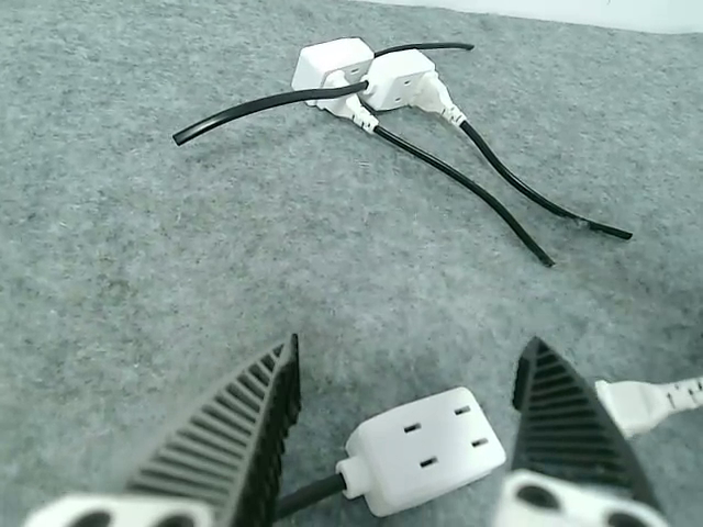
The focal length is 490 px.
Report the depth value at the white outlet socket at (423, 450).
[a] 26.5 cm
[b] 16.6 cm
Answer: [b] 16.6 cm
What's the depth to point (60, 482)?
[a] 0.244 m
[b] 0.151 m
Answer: [b] 0.151 m
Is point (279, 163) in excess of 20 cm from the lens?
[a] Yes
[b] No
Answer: [a] Yes
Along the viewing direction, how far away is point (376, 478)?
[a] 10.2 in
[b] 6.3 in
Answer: [b] 6.3 in
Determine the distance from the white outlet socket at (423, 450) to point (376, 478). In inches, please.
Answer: 0.7 in
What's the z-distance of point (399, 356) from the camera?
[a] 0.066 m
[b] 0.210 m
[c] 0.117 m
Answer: [b] 0.210 m
